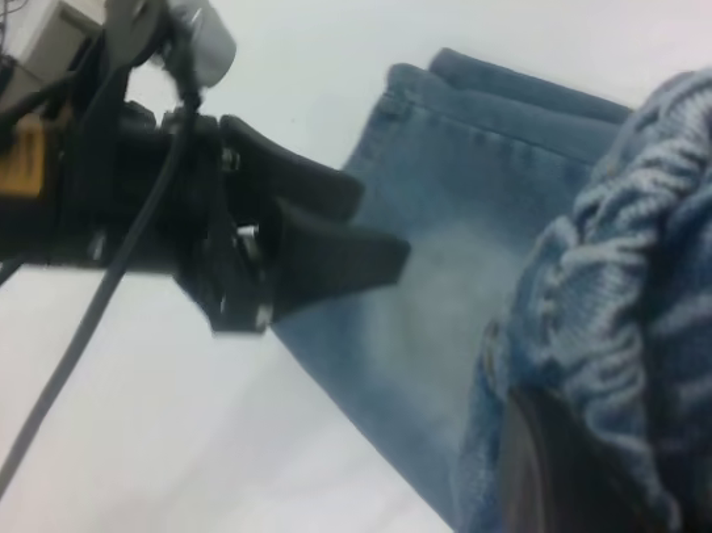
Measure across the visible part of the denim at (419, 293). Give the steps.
Real size: about 20.8 cm
Opposite edges: (362, 431), (513, 72)
Size in pixels = sqrt((513 - 362)^2 + (431 - 72)^2) = 389 px
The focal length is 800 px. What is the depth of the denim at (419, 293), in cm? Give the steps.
Distance = focal length * real size / size in pixels = 800 * 20.8 / 389 = 42.8 cm
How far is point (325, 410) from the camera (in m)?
0.438
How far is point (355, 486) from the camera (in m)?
0.402
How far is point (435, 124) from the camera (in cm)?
46.2
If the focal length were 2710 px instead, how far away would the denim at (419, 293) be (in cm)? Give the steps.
Distance = focal length * real size / size in pixels = 2710 * 20.8 / 389 = 144.9 cm
